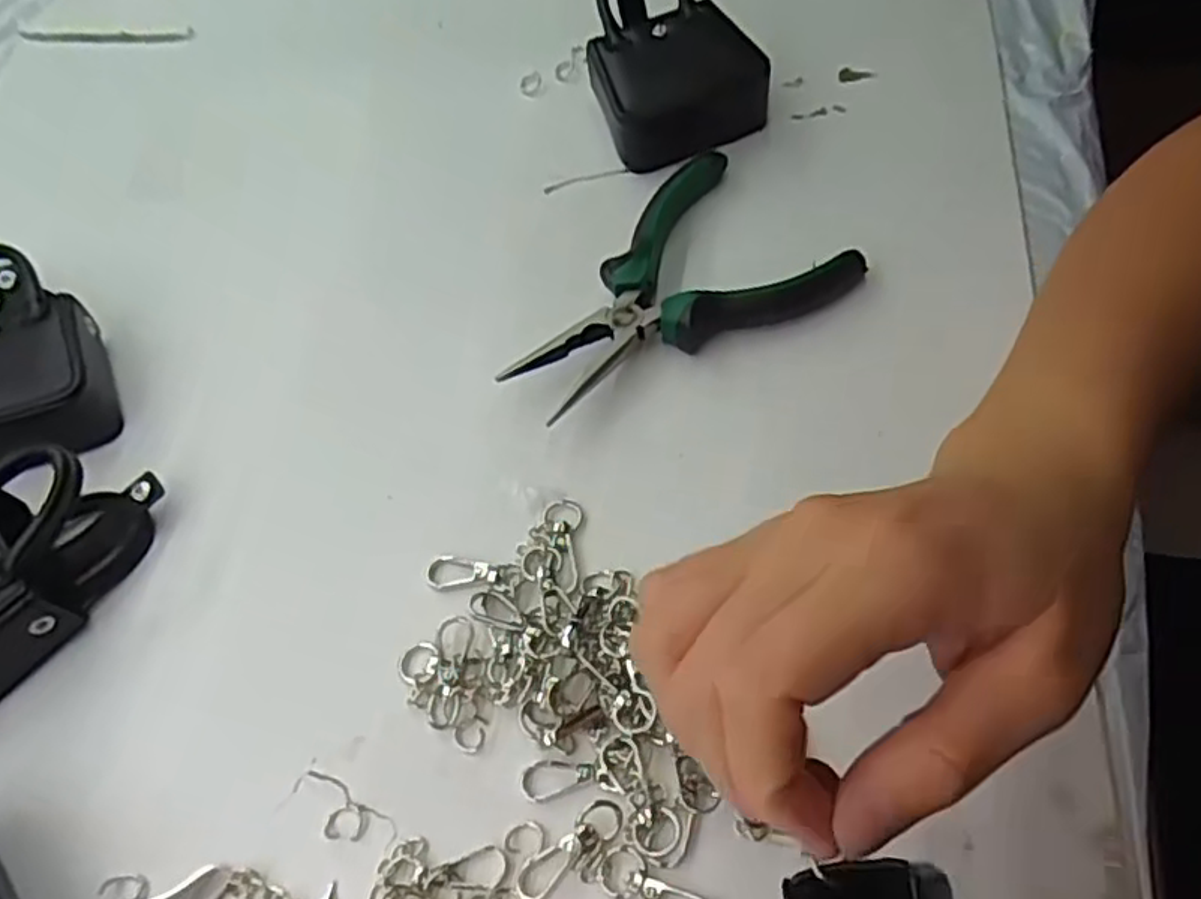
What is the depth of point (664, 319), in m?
0.354
